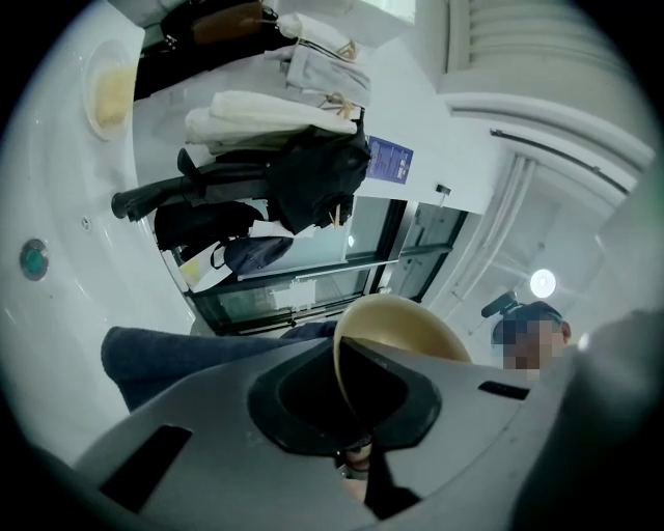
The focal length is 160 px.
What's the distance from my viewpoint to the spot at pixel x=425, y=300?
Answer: 3728 mm
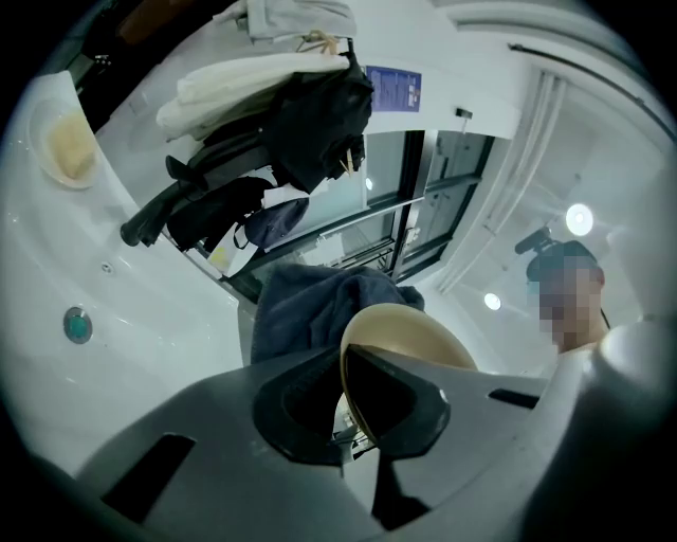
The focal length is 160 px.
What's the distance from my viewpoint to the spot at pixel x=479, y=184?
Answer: 2387 mm
